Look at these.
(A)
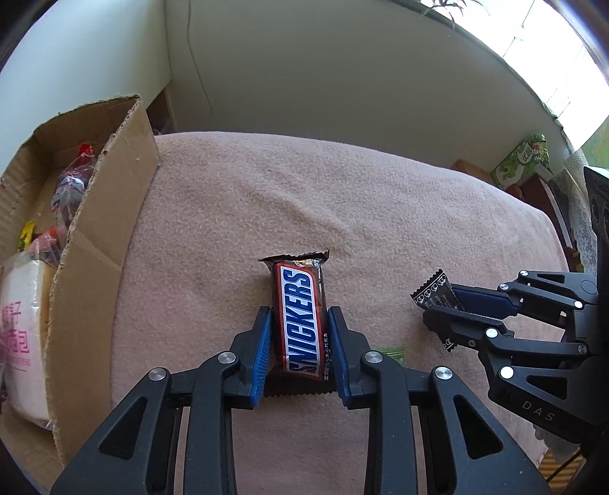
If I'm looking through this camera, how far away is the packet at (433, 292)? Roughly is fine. Judging by eye, the packet at (433, 292) is 13 cm from the camera.
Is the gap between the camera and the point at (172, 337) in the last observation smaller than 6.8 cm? No
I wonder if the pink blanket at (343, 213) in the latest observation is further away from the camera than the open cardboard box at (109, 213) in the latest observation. Yes
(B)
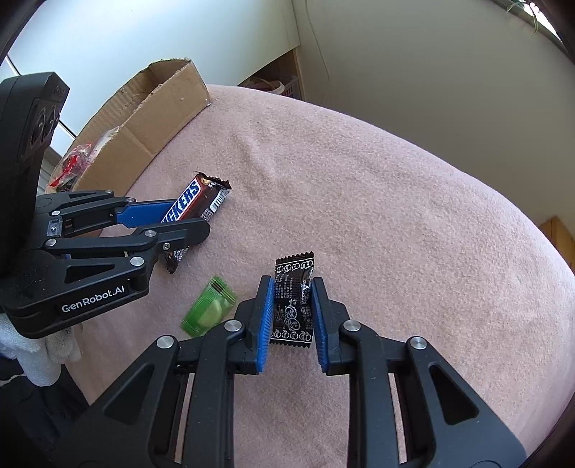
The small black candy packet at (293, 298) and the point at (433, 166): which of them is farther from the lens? In this photo, of the small black candy packet at (293, 298) and the point at (433, 166), the more distant one is the point at (433, 166).
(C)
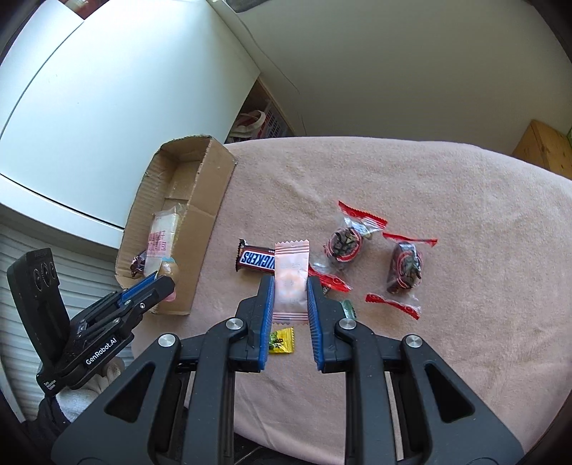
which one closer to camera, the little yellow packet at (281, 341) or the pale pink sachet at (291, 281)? Of the little yellow packet at (281, 341) and the pale pink sachet at (291, 281), the one in front from the camera's view is the pale pink sachet.
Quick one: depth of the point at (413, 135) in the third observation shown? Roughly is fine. Relative to the camera, the point at (413, 135) in the third observation shown sits at a depth of 67 cm.
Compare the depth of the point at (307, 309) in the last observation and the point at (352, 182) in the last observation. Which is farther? Of the point at (307, 309) in the last observation and the point at (352, 182) in the last observation, the one farther from the camera is the point at (352, 182) in the last observation.
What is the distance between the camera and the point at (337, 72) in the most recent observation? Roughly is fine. The point at (337, 72) in the most recent observation is at a depth of 52 cm.
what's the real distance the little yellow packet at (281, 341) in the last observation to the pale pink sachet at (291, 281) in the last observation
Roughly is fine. Measured point to point, the little yellow packet at (281, 341) in the last observation and the pale pink sachet at (291, 281) in the last observation are 13 cm apart.
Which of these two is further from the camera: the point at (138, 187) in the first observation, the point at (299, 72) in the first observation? For the point at (138, 187) in the first observation versus the point at (299, 72) in the first observation, the deeper object is the point at (299, 72) in the first observation.
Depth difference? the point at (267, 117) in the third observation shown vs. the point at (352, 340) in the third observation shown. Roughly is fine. The depth offset of the point at (267, 117) in the third observation shown relative to the point at (352, 340) in the third observation shown is 68 cm.
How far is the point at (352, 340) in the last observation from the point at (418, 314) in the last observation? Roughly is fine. distance from the point at (352, 340) in the last observation to the point at (418, 314) in the last observation is roughly 14 cm
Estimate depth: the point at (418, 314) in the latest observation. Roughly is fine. The camera's distance to the point at (418, 314) in the latest observation comes out to 16 cm.
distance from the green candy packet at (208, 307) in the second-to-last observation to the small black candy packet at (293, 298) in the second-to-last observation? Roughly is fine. The Euclidean distance from the green candy packet at (208, 307) in the second-to-last observation to the small black candy packet at (293, 298) in the second-to-last observation measures 6 cm.
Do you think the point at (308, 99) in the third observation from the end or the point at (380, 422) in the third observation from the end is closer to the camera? The nearer to the camera, of the point at (308, 99) in the third observation from the end and the point at (380, 422) in the third observation from the end, is the point at (380, 422) in the third observation from the end.
